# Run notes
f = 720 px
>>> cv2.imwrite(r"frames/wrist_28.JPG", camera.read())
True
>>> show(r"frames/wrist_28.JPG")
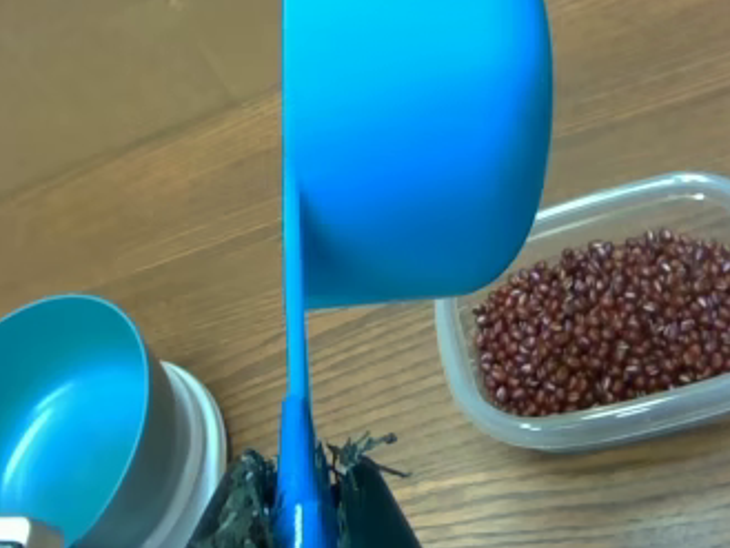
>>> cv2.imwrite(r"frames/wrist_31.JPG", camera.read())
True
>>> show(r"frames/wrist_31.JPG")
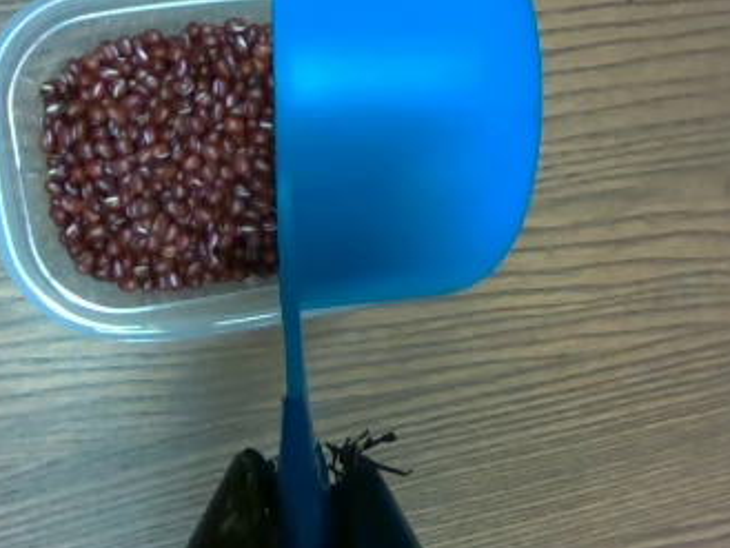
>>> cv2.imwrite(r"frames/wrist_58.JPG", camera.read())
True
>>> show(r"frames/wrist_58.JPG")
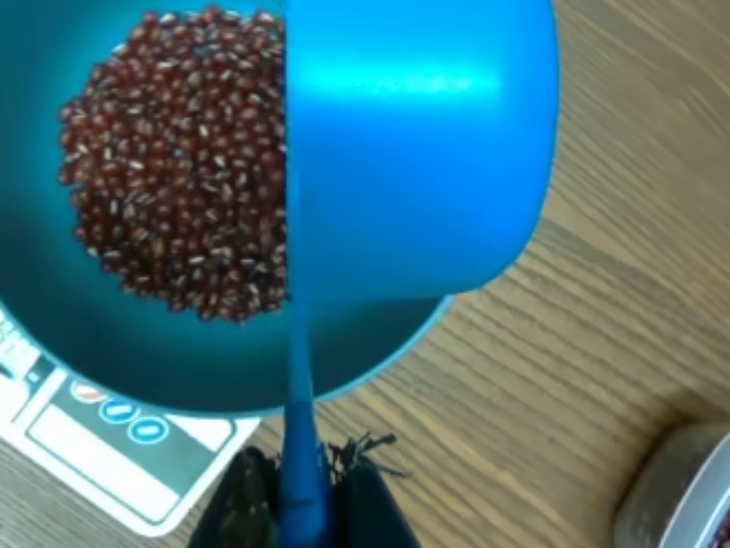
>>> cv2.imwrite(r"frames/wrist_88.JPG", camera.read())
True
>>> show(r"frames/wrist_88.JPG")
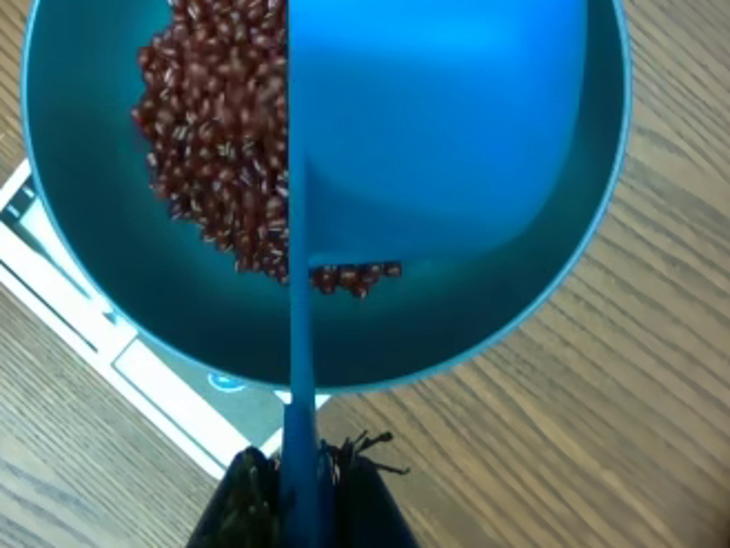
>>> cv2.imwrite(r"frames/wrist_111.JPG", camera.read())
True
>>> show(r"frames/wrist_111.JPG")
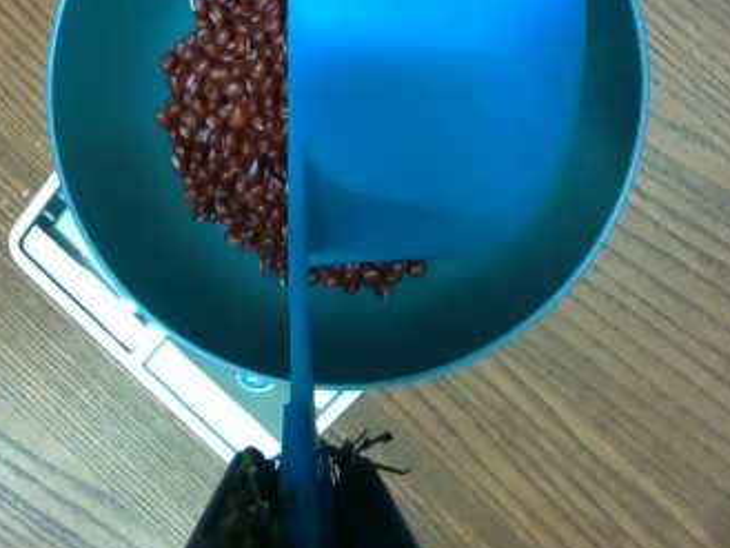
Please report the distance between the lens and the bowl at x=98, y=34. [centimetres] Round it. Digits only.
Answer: 21
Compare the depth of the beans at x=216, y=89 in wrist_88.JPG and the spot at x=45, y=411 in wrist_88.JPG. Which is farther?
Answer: spot at x=45, y=411 in wrist_88.JPG
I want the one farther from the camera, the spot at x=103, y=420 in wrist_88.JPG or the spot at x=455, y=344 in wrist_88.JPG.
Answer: spot at x=103, y=420 in wrist_88.JPG
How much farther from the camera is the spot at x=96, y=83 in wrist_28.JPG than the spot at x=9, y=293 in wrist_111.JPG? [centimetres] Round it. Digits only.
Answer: 29
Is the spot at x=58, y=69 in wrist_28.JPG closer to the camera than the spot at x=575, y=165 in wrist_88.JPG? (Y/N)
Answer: N
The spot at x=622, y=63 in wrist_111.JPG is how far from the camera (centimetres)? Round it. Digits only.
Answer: 19
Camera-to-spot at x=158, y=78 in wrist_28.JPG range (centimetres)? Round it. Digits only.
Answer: 61
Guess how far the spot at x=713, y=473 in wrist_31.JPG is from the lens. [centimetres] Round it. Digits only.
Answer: 37
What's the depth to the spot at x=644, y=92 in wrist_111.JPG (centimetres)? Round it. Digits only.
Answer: 19
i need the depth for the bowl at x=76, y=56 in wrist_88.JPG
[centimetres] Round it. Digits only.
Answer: 21
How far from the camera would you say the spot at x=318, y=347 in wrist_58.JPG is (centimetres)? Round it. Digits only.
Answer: 26
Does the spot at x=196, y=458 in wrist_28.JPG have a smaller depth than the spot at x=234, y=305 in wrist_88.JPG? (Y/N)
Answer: N
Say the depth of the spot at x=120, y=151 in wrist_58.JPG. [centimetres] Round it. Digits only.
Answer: 26
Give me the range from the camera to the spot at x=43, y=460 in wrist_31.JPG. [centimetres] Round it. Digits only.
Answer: 29
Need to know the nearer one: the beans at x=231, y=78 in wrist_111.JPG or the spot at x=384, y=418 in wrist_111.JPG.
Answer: beans at x=231, y=78 in wrist_111.JPG
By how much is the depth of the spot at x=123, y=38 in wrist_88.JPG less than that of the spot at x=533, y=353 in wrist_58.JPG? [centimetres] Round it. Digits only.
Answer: 12
